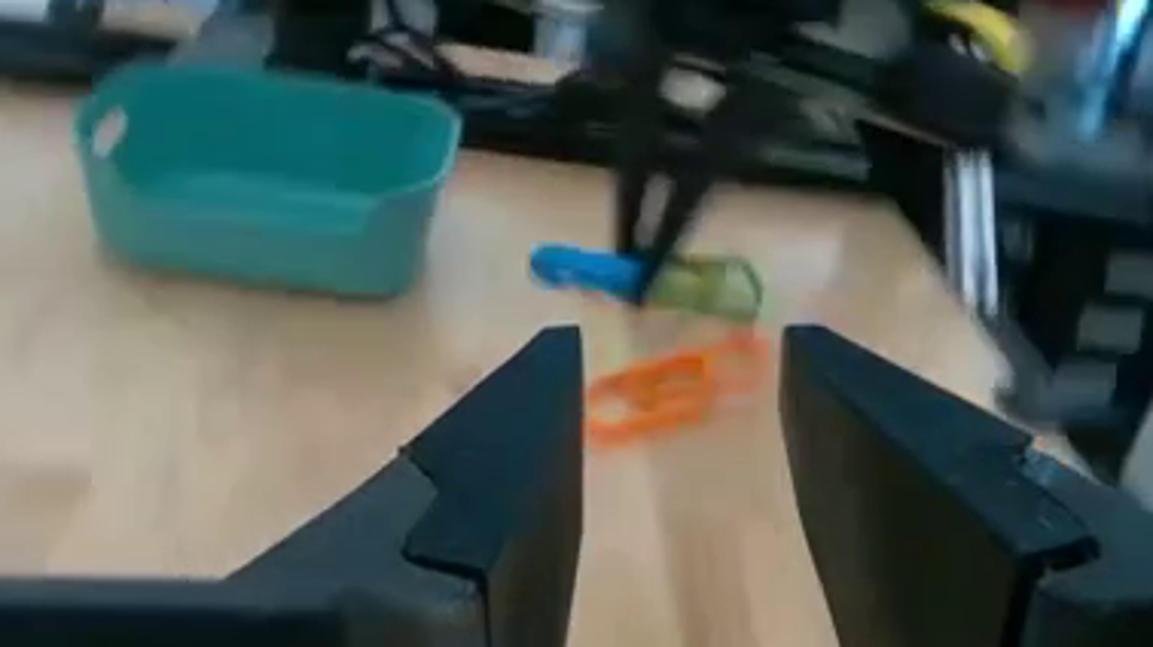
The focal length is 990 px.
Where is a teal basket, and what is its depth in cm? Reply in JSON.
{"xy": [263, 172], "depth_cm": 48.2}
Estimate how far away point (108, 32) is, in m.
0.607
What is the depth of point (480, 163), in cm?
56.4
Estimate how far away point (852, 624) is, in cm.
8.6
